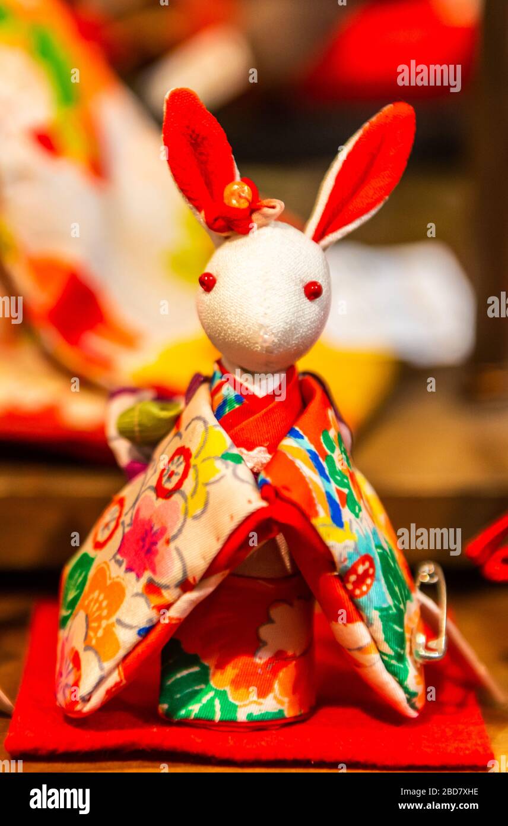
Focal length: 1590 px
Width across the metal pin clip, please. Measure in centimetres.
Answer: 0.6cm.
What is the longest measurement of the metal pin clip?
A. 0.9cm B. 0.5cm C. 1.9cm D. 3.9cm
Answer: C
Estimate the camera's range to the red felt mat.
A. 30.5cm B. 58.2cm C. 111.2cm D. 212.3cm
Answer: A
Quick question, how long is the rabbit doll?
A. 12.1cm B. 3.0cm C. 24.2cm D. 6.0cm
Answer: A
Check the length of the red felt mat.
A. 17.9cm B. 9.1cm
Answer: B
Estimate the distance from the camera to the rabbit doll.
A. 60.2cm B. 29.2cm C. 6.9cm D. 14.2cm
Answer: B
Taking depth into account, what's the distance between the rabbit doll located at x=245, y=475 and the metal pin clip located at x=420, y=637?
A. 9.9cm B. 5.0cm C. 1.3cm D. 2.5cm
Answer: B
